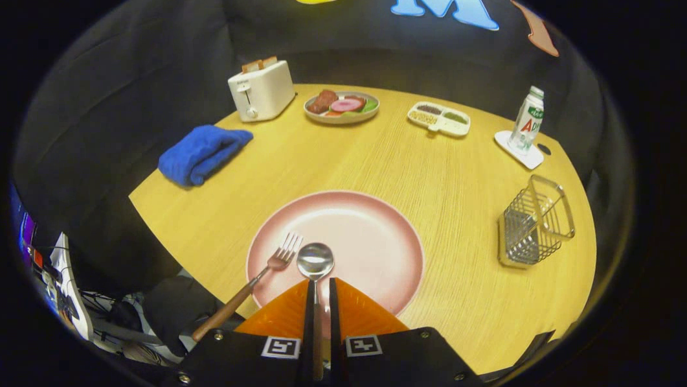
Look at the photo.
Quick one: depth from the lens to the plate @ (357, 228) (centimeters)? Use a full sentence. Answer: The depth of the plate @ (357, 228) is 27.0 cm.
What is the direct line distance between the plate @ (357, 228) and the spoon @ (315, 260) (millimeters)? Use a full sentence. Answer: The spoon @ (315, 260) lies at a distance from the plate @ (357, 228) of about 74 mm.
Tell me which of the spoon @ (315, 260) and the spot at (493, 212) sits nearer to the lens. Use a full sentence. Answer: Looking at the spoon @ (315, 260) and the spot at (493, 212), what sits nearer the lens is the spoon @ (315, 260).
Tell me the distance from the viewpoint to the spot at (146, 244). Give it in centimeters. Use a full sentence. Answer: The spot at (146, 244) is at a depth of 53.4 cm.
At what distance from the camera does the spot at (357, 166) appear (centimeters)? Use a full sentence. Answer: The distance from the camera to the spot at (357, 166) is 37.5 cm.
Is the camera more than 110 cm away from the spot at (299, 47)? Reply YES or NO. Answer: NO
